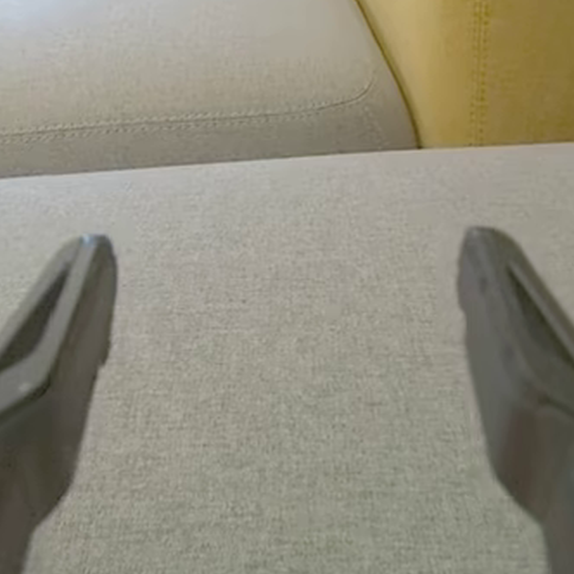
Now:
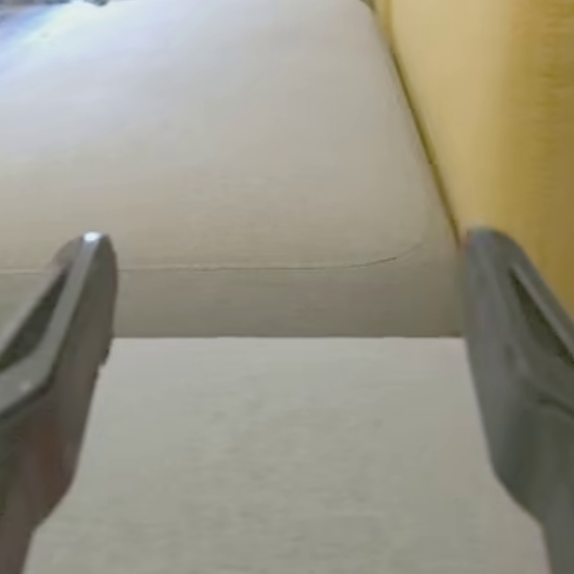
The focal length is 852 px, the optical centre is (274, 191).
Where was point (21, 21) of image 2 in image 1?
out of view
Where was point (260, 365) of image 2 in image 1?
[226, 171]
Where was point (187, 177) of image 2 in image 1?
[138, 42]
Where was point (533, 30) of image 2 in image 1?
out of view
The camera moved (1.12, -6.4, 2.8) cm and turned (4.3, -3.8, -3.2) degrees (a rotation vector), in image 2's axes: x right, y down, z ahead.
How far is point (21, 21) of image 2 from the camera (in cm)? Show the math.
Same point in image 1: out of view, so can't triangulate
Estimated depth ≈ 338.8 cm
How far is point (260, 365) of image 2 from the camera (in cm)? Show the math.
Same point in image 1: (226, 171)
Lens distortion: small
With the camera's turn undone = (226, 171) rotated by (-4.3, 3.8, 3.2) degrees = (282, 234)
Shift in y = 234 - 365 = -131 px
Pixels from centre = 234 - 191 = 43 px
Depth = (focal length * move down - pixels from centre * move ahead) / shift = (852 * (-6.4) - 43 * 2.8) / (-131) = (-5452.8 - 120.4) / (-131) = -5573.2 / (-131) = 42.5 cm
